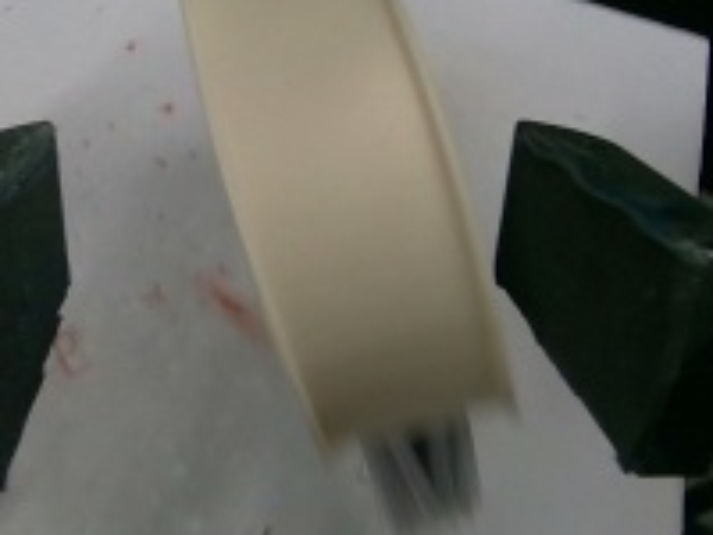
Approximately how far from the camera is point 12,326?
84 mm

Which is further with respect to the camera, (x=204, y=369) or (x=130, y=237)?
(x=130, y=237)

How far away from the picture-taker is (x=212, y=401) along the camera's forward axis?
190 mm

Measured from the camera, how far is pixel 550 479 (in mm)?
195

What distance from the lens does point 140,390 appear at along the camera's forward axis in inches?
7.40

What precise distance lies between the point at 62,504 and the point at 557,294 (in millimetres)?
121

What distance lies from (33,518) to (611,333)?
13.0 centimetres

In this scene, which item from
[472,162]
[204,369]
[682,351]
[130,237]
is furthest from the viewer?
[472,162]

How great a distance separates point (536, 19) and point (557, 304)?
26.8cm

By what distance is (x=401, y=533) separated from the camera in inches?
7.02

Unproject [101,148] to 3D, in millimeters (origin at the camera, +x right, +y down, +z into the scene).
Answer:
(-83, -39, 241)

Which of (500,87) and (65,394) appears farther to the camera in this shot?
(500,87)

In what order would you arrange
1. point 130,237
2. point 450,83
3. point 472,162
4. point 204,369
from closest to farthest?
1. point 204,369
2. point 130,237
3. point 472,162
4. point 450,83

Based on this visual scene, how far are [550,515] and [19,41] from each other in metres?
0.24

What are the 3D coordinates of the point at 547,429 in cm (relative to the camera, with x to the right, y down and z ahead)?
(4.6, 4.0, 20.4)

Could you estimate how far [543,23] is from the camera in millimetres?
339

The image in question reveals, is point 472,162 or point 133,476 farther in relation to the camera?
point 472,162

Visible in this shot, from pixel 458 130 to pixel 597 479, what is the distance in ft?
0.43

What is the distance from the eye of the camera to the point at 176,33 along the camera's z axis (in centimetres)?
29.0

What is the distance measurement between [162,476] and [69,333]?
0.154 feet

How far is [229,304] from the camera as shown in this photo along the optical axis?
21.0cm

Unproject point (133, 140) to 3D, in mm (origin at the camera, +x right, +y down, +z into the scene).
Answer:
(-73, -42, 246)

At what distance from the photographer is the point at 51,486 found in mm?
168
